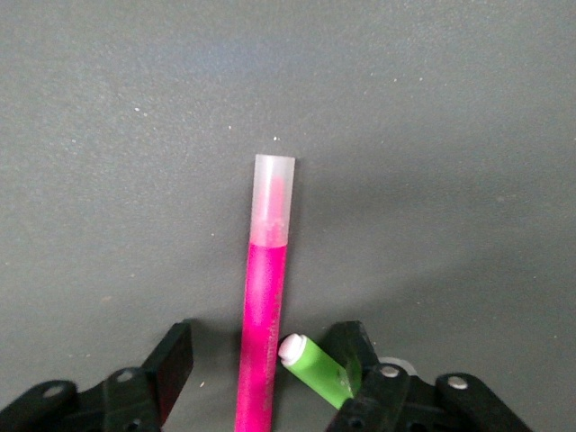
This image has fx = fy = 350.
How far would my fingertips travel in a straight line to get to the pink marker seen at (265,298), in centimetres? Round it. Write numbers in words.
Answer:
four centimetres
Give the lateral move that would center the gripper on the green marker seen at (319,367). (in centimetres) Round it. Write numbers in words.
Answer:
right: two centimetres
